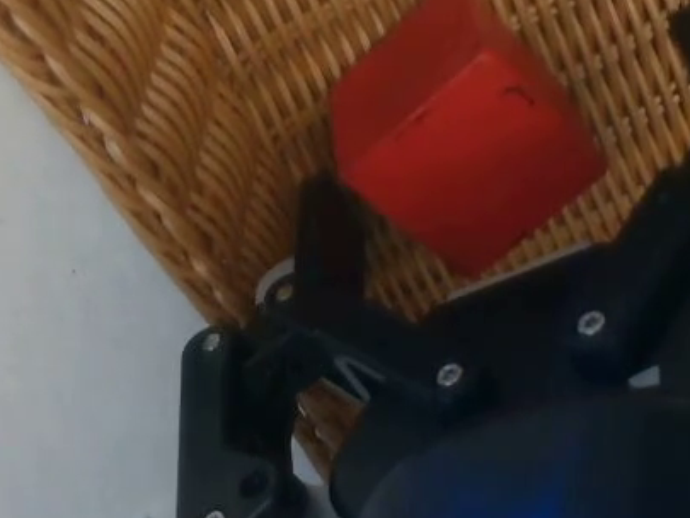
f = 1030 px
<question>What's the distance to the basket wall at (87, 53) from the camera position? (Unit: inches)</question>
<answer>9.6</answer>
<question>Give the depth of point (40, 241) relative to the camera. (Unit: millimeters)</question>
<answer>336</answer>
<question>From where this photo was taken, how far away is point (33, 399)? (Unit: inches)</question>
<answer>14.7</answer>
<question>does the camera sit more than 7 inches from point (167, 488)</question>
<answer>yes</answer>
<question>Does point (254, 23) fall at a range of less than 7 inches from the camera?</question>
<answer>no</answer>
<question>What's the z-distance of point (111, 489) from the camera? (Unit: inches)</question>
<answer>15.8</answer>
